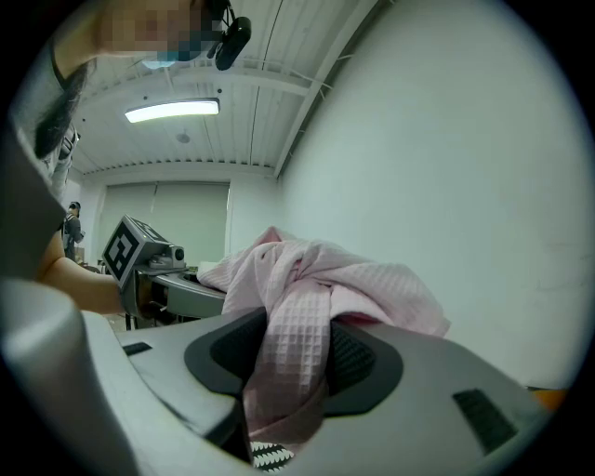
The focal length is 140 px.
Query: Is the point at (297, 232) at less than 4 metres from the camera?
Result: Yes
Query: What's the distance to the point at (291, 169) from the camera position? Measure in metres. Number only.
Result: 2.35
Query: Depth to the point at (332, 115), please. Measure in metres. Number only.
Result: 1.12
